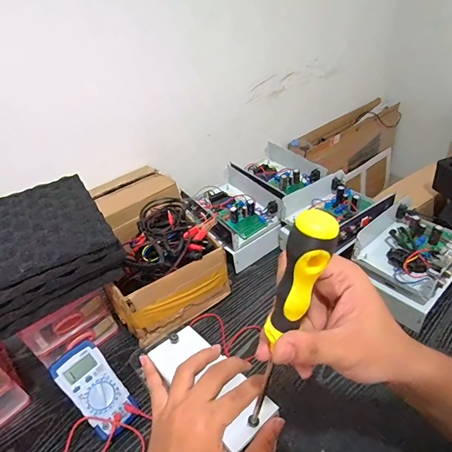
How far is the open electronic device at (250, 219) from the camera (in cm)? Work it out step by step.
Endpoints: (228, 164), (277, 248)
Real size ≈ 22.6 cm
Apparent size = √((277 - 228)² + (248 - 164)²) = 97 px
Focal length ≈ 340 px
Distance from the camera = focal length × real size / apparent size = 340 × 22.6 / 97 = 79.2 cm
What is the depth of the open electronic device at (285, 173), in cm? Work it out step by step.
Endpoints: (230, 163), (329, 173)
Real size ≈ 25.5 cm
Apparent size = √((329 - 230)² + (173 - 163)²) = 100 px
Distance from the camera = focal length × real size / apparent size = 340 × 25.5 / 100 = 86.7 cm
